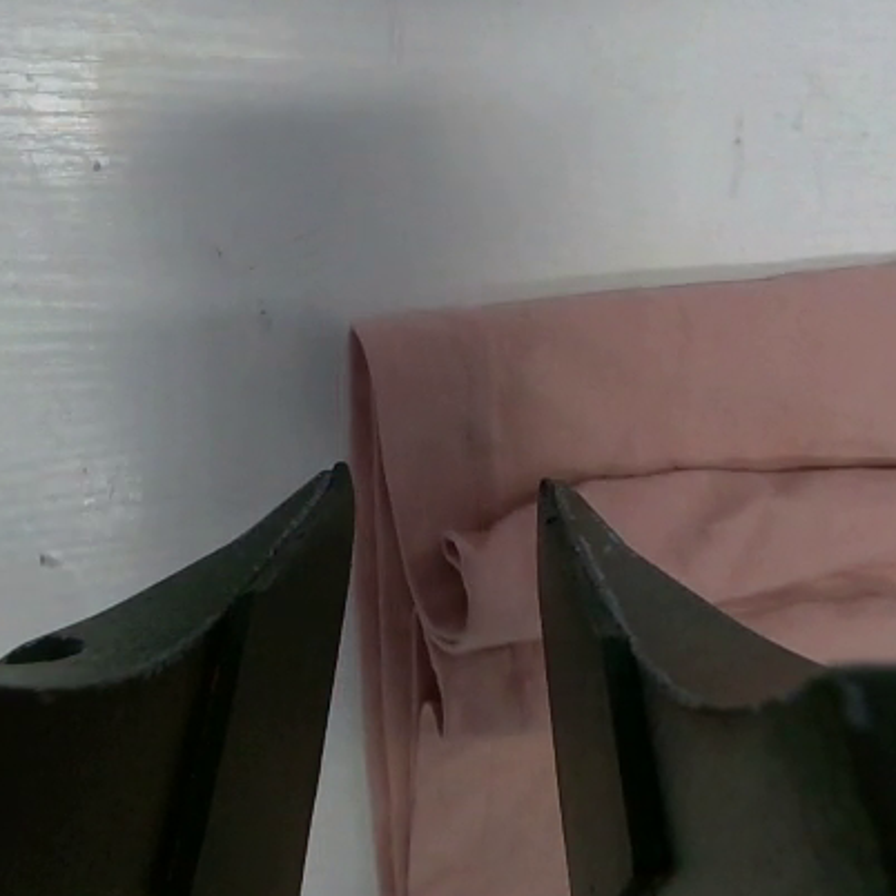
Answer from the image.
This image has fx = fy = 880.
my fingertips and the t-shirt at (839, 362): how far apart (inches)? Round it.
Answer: 5 in.
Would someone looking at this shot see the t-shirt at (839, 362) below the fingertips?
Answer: No.
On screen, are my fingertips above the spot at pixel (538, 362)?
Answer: No.
